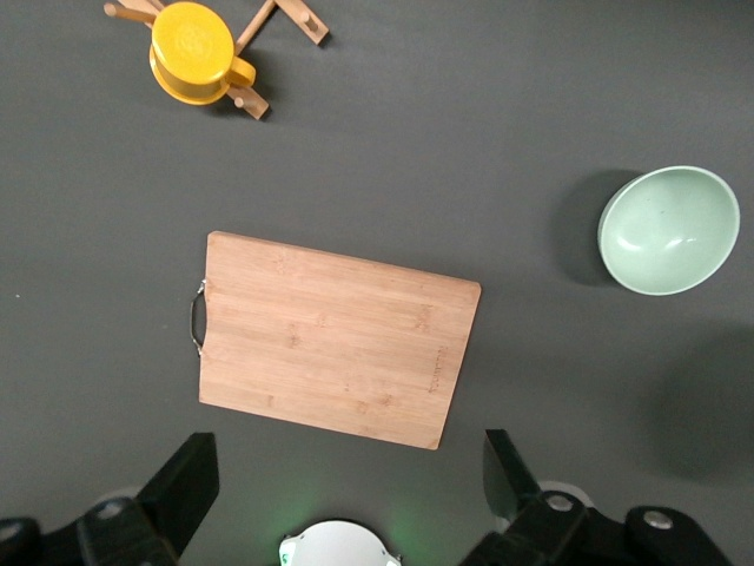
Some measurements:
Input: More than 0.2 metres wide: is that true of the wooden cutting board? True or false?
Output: true
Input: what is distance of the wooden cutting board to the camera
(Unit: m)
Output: 0.577
